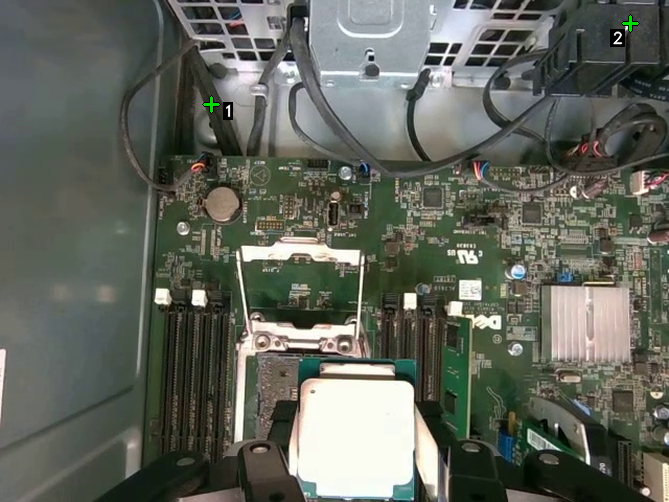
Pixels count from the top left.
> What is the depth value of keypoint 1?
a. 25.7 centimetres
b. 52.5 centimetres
a
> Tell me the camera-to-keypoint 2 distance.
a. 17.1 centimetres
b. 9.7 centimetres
a
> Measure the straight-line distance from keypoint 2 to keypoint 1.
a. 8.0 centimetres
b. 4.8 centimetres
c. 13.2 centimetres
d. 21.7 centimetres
d
